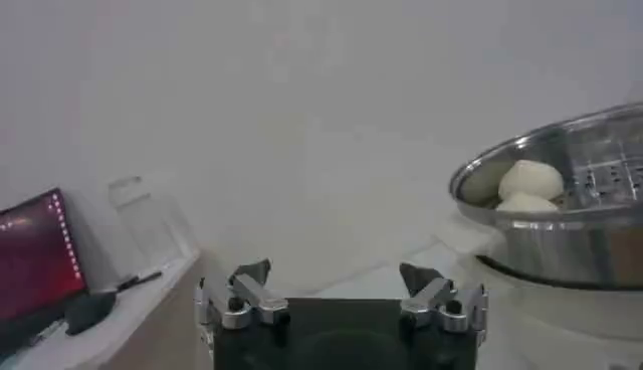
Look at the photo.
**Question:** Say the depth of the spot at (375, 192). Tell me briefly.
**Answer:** Maybe 28.9 inches.

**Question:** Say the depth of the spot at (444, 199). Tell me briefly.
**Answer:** Maybe 28.9 inches.

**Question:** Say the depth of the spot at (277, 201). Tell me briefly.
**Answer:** Maybe 29.4 inches.

